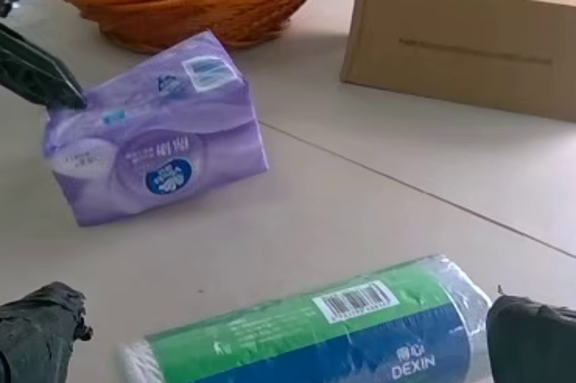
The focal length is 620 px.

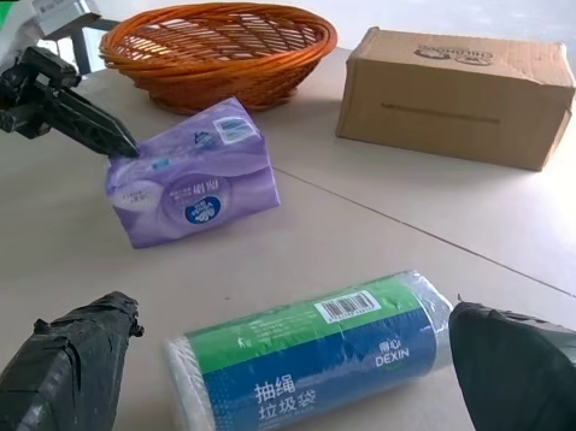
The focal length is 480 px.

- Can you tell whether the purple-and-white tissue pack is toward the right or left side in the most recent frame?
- left
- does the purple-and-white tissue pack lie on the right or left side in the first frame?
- left
